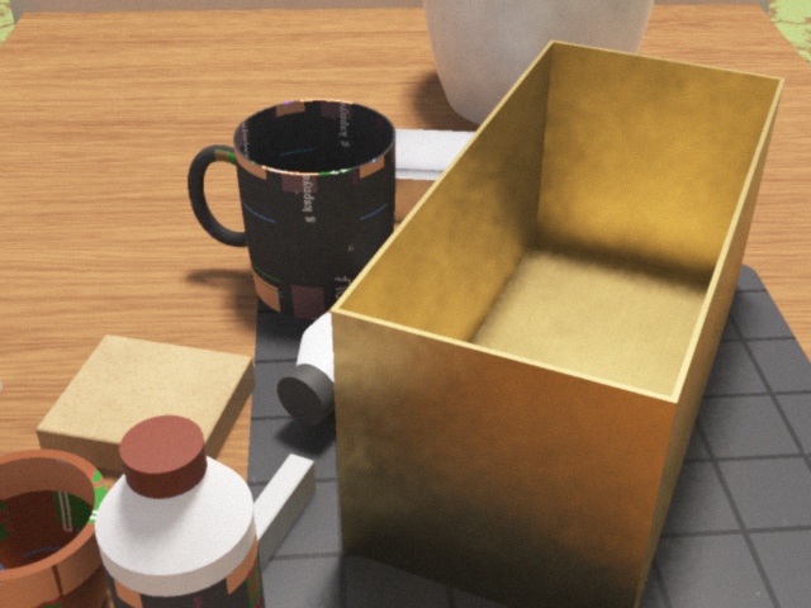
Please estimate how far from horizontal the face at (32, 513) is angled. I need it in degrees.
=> 80
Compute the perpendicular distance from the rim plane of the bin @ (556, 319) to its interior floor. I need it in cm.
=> 14
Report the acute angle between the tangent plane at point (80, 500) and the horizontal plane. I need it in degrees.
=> 84
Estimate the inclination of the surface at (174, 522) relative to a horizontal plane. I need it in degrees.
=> 55
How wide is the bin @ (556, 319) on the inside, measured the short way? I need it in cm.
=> 13
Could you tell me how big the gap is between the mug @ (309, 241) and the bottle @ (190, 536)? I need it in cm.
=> 20
